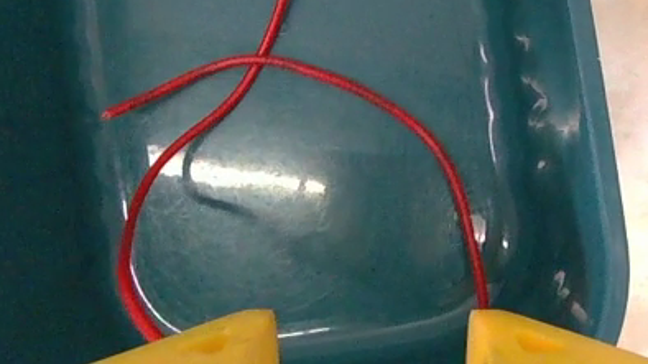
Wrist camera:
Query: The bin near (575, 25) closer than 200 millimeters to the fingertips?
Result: yes
